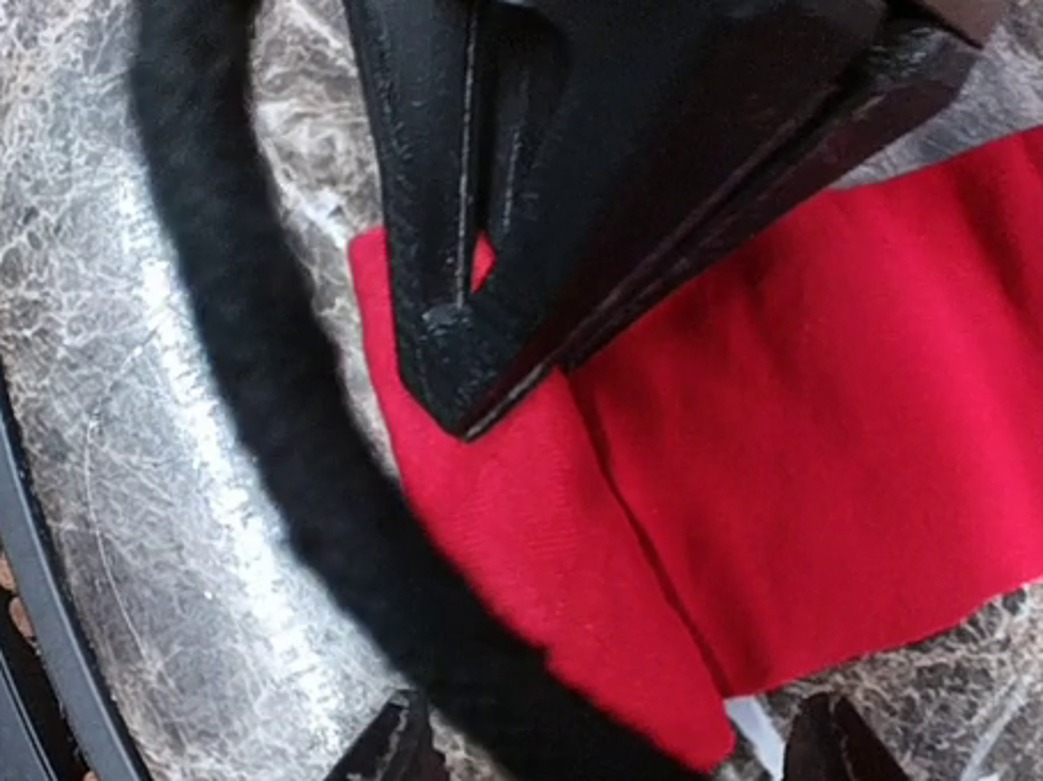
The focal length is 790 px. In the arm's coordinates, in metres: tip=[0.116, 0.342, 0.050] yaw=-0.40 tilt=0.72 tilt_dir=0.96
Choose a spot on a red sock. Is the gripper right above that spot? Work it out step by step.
Red sock: at (947, 380)
Going straight down, the gripper lands at: (572, 678)
Offset right in the image ≈ 0.063 m
Offset up in the image ≈ 0.048 m
Image right, in the arm's axes = (cos(yaw), sin(yaw)) = (cos(-0.40), sin(-0.40)) = (0.921, -0.389)
Image up, in the arm's axes = (-sin(yaw), cos(yaw)) = (0.389, 0.921)
Move = offset right × image right + offset up × image up = 0.063 × (0.921, -0.389) + 0.048 × (0.389, 0.921) = (0.077, 0.020) m
Target = tip + move = (0.116, 0.342) + (0.077, 0.020) = (0.193, 0.362) m
Distance to move = √(0.077² + 0.020²) = 0.080 m
Lined up (within 0.02 m)? 0.080 ≥ 0.02, so no
